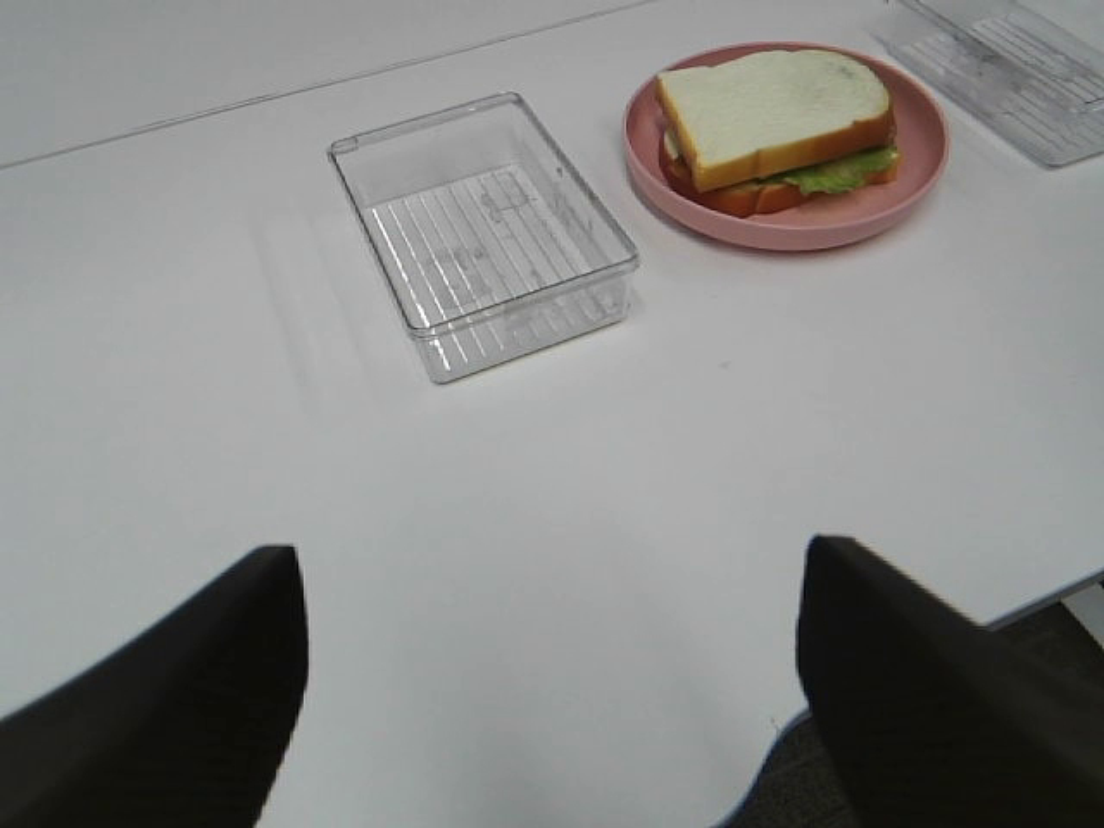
<question>Give the position of the bread slice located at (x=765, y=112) in the camera frame (x forward, y left, z up), in cm.</question>
<answer>(53.2, -13.5, 16.4)</answer>
